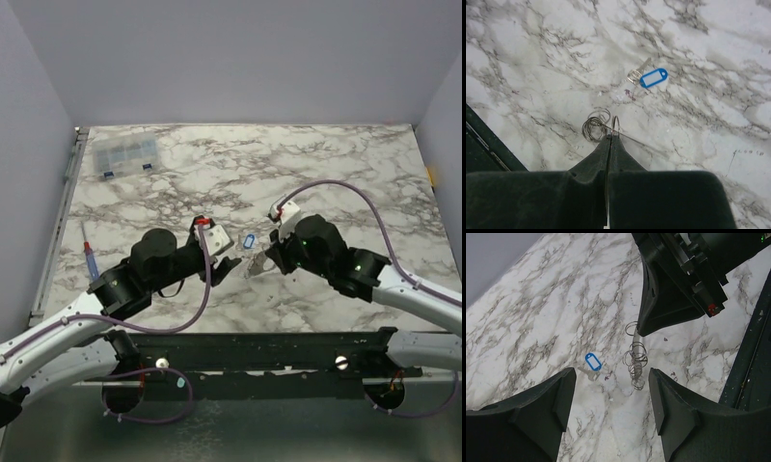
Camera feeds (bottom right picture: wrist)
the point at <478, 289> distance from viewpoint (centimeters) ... 57.3
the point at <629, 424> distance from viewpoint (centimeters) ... 34.6
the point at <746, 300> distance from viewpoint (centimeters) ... 41.8
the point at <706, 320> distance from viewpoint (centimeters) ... 41.2
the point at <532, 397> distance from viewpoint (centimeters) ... 8.7
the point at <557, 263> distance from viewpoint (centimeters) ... 58.2
